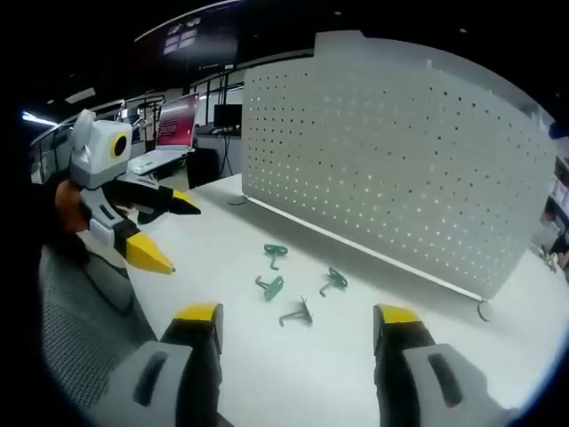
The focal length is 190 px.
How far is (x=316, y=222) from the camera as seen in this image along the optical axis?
41.8cm

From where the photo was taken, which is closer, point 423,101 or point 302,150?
point 423,101

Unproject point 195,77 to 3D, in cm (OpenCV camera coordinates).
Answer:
(-38.8, -54.2, 50.0)

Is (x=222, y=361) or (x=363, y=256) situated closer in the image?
(x=222, y=361)

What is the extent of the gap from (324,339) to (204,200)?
490 millimetres

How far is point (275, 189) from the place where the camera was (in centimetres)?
45.7

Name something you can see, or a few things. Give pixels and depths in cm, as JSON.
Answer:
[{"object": "hooks", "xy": [269, 286], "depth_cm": 25.6}, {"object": "plate", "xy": [391, 151], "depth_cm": 26.8}]

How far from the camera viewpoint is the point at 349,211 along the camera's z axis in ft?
1.176

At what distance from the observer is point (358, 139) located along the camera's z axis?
0.293 m

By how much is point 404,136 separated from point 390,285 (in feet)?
0.834

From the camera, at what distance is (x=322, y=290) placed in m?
0.279

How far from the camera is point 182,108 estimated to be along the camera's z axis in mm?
590

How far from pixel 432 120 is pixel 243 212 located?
1.507 feet

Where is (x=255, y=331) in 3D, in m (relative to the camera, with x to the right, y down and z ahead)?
(-0.052, 0.148, 0.209)

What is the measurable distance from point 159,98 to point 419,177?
6.343 metres

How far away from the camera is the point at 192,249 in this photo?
33.1 cm

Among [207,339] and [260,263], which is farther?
[260,263]

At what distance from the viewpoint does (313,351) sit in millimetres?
189
